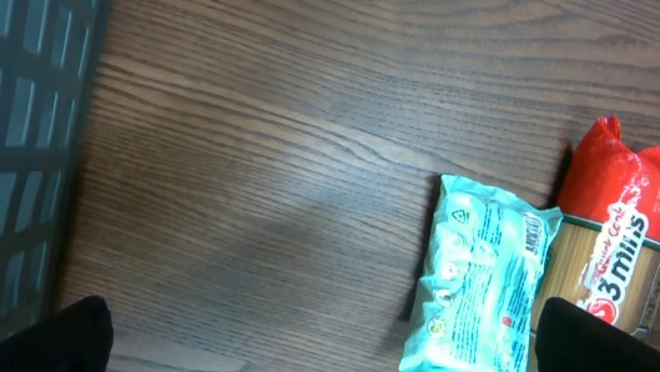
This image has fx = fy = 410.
| the spot at column 186, row 331 z distance from camera | 25.8 cm |
| the spot at column 94, row 322 or the spot at column 408, row 13 nearer camera | the spot at column 94, row 322 |
| the spot at column 105, row 320 vs the spot at column 433, row 20 closest | the spot at column 105, row 320 |
